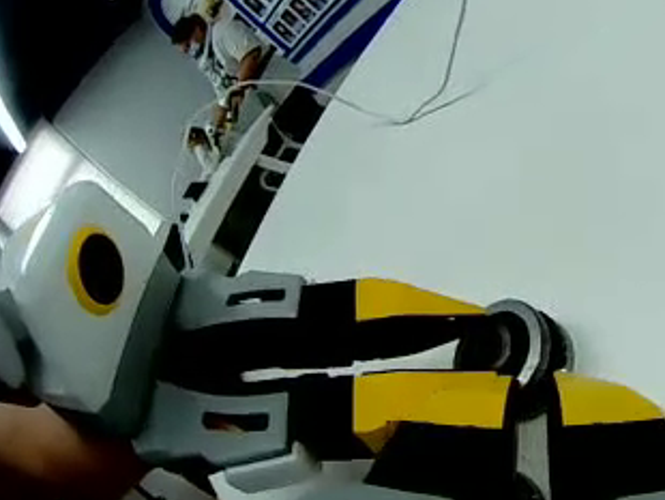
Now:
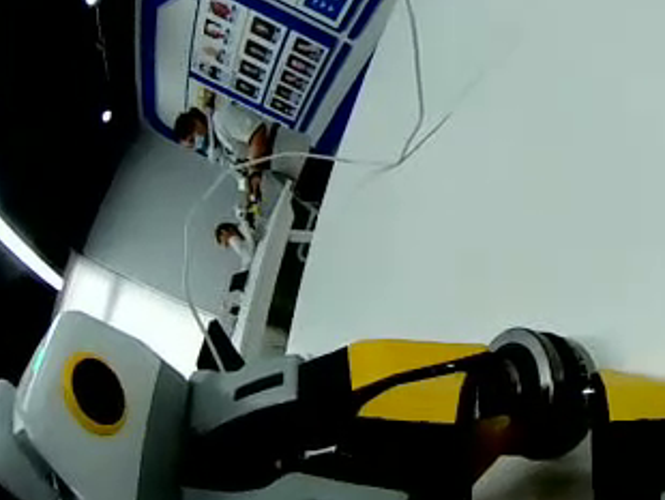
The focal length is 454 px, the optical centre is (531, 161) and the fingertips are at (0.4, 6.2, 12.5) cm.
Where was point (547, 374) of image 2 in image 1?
[537, 345]
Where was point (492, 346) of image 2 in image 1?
[488, 310]
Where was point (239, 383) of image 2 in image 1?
[235, 289]
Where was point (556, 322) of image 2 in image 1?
[541, 299]
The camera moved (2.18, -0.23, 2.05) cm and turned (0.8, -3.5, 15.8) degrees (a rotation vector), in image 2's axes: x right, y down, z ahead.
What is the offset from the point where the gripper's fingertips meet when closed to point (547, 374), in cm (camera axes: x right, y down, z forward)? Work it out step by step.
Same point in image 1: (537, 345)
Lens distortion: large, but it has little effect on this depth
With the camera's turn undone = (537, 345) rotated by (-0.8, 3.5, -15.8) degrees = (616, 341)
Disparity in x = 616 − 547 = 69 px
Pixels from centre = 616 − 531 = 85 px
Depth = (focal length × move right − pixels from centre × move ahead) ÷ disparity = (454 × 2.18 − 85 × 2.05) ÷ 69 = (989.72 − 174.25) ÷ 69 = 815.47 ÷ 69 = 11.8 cm
Right of the camera ≈ 0.4 cm
Down from the camera ≈ 6.0 cm
From the fingertips = (right, down, depth) − fingertips = (0.4, 6.0, 11.8) − (0.4, 6.2, 12.5) = (0.0, -0.2, -0.7) cm
If I closed now, would that point be between the fingertips? yes
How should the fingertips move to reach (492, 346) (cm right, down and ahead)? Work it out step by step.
Same point in image 1: (488, 310)
Lens distortion: small
With the camera's turn undone = (488, 310) rotated by (-0.8, 3.5, -15.8) degrees = (559, 319)
Disparity in x = 559 − 492 = 67 px
Pixels from centre = 559 − 531 = 28 px
Depth = (focal length × move right − pixels from centre × move ahead) ÷ disparity = (454 × 2.18 − 28 × 2.05) ÷ 67 = (989.72 − 57.4) ÷ 67 = 932.32 ÷ 67 = 13.9 cm
Right of the camera ≈ -1.3 cm
Down from the camera ≈ 6.0 cm
From the fingertips = (right, down, depth) − fingertips = (-1.3, 6.0, 13.9) − (0.4, 6.2, 12.5) = (-1.7, -0.2, 1.4) cm
If I closed now, would that point be between the fingertips? maybe
